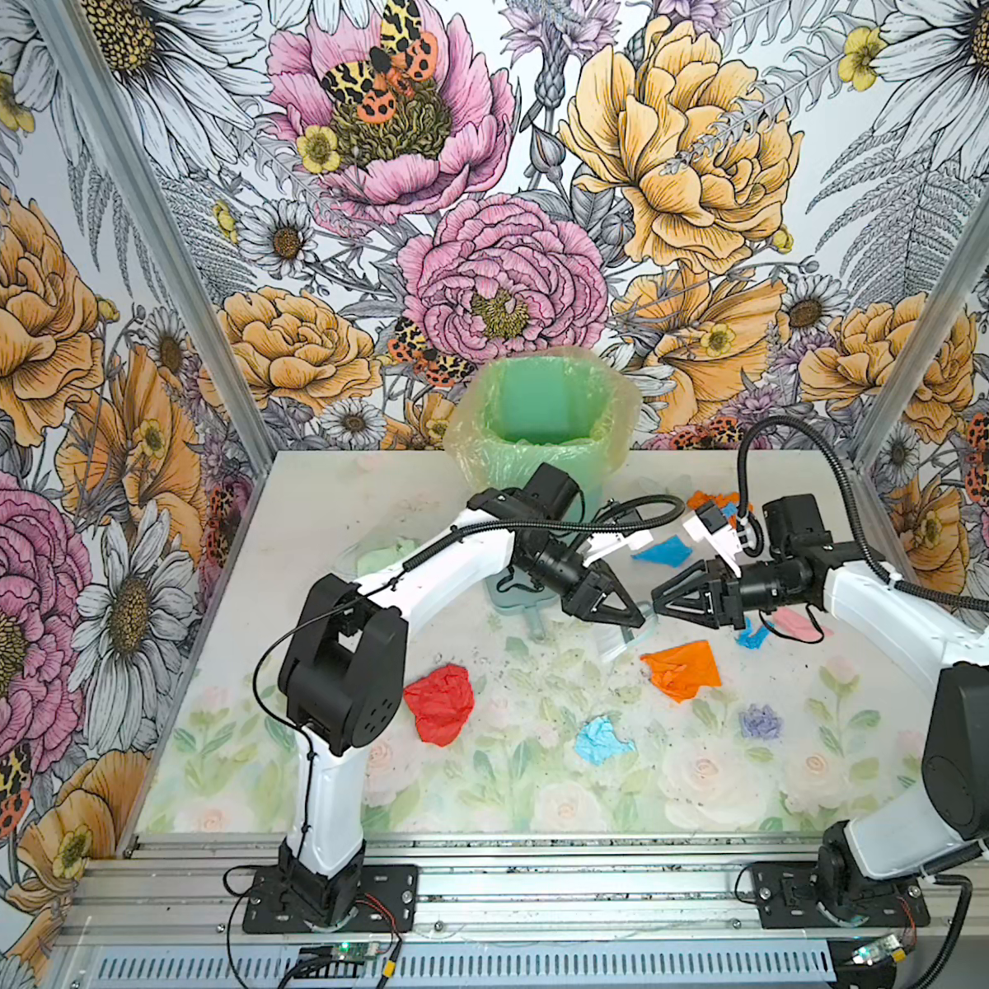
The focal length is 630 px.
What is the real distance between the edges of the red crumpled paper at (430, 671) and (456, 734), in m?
0.095
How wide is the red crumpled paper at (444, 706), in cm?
8.7
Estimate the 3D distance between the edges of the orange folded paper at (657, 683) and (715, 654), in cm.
10.9
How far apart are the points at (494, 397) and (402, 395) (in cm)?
24.7
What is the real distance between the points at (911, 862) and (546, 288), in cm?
87.3
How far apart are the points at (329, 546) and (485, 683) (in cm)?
37.7
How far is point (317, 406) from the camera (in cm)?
117.3
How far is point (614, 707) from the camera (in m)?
0.911
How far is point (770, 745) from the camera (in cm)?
87.6
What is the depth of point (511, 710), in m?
0.903
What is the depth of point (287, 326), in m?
1.044
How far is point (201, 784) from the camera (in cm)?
83.4
